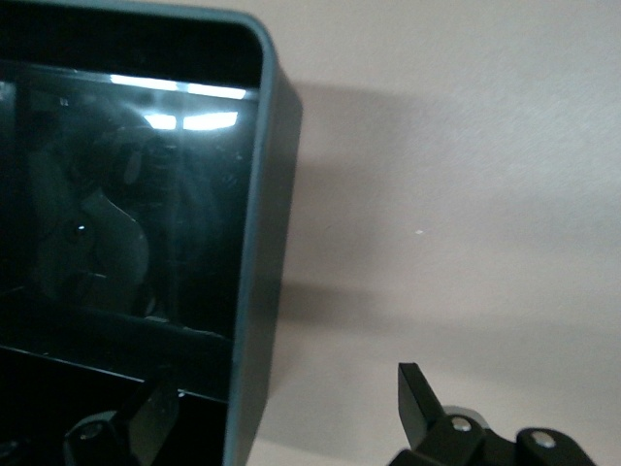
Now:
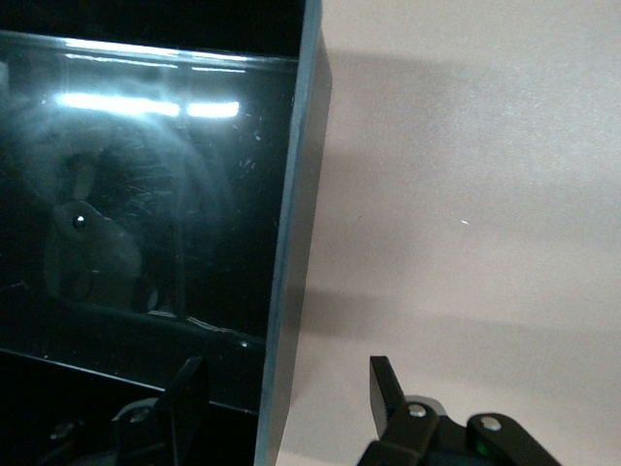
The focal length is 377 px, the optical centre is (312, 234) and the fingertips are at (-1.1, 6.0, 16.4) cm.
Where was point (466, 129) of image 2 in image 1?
[419, 151]
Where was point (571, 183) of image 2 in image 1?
[510, 198]
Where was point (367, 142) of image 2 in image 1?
[334, 161]
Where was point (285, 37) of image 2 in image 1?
[253, 72]
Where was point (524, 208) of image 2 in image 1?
[470, 219]
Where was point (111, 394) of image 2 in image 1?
[104, 387]
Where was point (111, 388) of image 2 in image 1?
[104, 382]
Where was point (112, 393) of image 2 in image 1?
[105, 386]
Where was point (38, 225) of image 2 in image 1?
[41, 233]
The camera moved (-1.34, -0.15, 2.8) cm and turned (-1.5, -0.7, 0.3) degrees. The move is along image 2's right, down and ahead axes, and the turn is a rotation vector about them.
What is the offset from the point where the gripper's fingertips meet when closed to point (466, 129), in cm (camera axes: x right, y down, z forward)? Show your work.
Same point in image 1: (419, 151)
Lens distortion: small
With the camera's turn undone = (419, 151) rotated by (1.5, 0.7, -0.3) degrees = (424, 140)
Shift in x = 424 - 466 = -42 px
Pixels from centre = 424 - 312 = 112 px
Depth = (focal length * move right - pixels from centre * move ahead) / shift = (377 * (-1.34) - 112 * 2.8) / (-42) = (-505.18 - 313.6) / (-42) = -818.78 / (-42) = 19.5 cm
Right of the camera = (x - centre x) * depth / focal length = (466 - 312) * 19.5 / 377 = 8.0 cm
Down from the camera = (y - centre y) * depth / focal length = (129 - 234) * 19.5 / 377 = -5.4 cm
From the fingertips = (right, down, depth) - fingertips = (8.0, -5.4, 19.5) - (-1.1, 6.0, 16.4) = (9.1, -11.4, 3.1) cm
Would the fingertips close on that exact spot? no
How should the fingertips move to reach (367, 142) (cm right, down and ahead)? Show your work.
Same point in image 1: (334, 161)
Lens distortion: small
With the camera's turn undone = (334, 161) rotated by (1.5, 0.7, -0.3) degrees = (338, 151)
Shift in x = 338 - 367 = -29 px
Pixels from centre = 338 - 312 = 26 px
Depth = (focal length * move right - pixels from centre * move ahead) / shift = (377 * (-1.34) - 26 * 2.8) / (-29) = (-505.18 - 72.8) / (-29) = -577.98 / (-29) = 19.9 cm
Right of the camera = (x - centre x) * depth / focal length = (367 - 312) * 19.9 / 377 = 2.9 cm
Down from the camera = (y - centre y) * depth / focal length = (142 - 234) * 19.9 / 377 = -4.9 cm
From the fingertips = (right, down, depth) - fingertips = (2.9, -4.9, 19.9) - (-1.1, 6.0, 16.4) = (4.0, -10.9, 3.5) cm
Would the fingertips close on that exact spot? no
